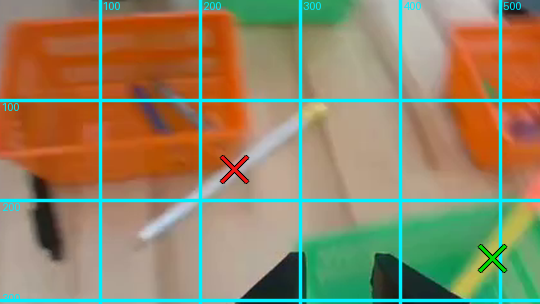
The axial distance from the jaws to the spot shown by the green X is 114 mm.
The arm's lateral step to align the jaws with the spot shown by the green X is 96 mm right.
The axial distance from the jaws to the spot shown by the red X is 195 mm.
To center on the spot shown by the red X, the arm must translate left.
